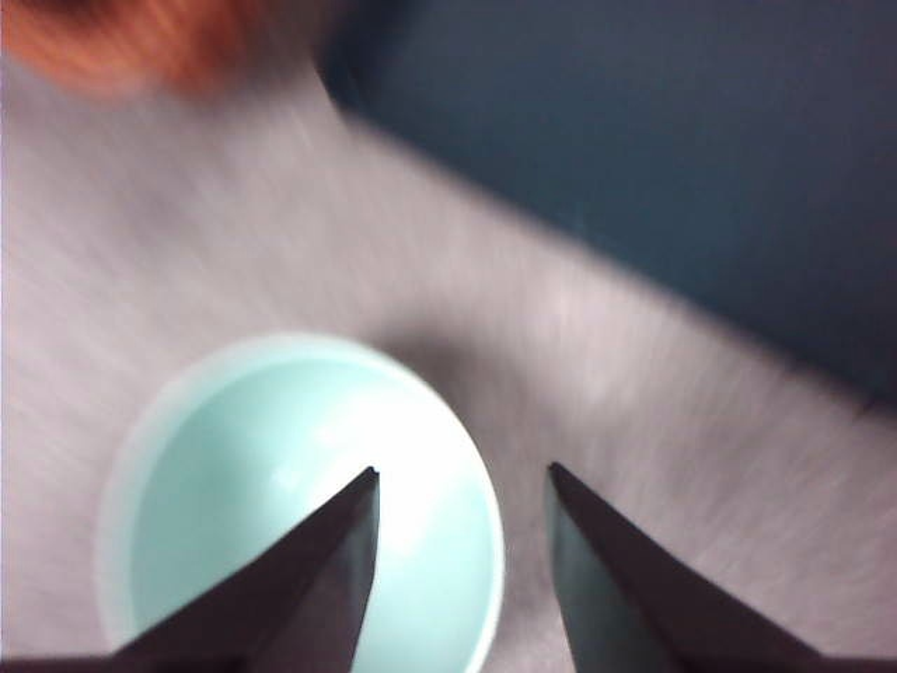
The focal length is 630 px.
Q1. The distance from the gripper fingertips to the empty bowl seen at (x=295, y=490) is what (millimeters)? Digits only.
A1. 134

